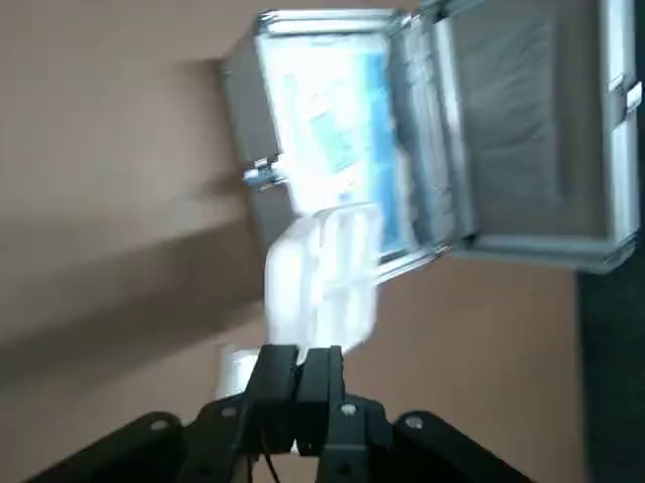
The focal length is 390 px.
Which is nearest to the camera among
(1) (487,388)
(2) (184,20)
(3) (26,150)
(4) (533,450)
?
(3) (26,150)

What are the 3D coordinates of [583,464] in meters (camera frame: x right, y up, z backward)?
(0.589, -0.502, -0.886)

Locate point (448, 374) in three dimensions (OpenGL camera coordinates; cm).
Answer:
(19.7, -20.7, -62.1)

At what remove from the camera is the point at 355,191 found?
392 millimetres

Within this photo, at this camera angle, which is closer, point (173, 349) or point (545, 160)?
point (545, 160)

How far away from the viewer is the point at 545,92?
315 mm

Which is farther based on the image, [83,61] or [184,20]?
[184,20]

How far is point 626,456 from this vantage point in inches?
33.14

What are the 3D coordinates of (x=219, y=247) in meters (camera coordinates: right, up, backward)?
(-0.114, -0.001, -0.418)

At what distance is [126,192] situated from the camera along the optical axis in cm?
36.8

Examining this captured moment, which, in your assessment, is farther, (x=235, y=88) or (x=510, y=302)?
(x=510, y=302)

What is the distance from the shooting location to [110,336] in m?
0.371

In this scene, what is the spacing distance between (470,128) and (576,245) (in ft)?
0.484

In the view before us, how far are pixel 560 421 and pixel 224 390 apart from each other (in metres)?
0.755

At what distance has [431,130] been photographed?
0.394 m

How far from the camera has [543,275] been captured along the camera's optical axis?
740 mm

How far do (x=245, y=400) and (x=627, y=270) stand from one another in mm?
863

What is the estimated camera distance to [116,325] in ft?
1.225

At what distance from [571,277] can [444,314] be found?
0.375 meters

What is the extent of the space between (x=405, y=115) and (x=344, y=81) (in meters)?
0.077

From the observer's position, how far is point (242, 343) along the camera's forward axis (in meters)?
0.440

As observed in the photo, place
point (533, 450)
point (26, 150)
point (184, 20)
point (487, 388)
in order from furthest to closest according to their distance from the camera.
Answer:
1. point (533, 450)
2. point (487, 388)
3. point (184, 20)
4. point (26, 150)

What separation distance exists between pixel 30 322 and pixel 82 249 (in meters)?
0.075
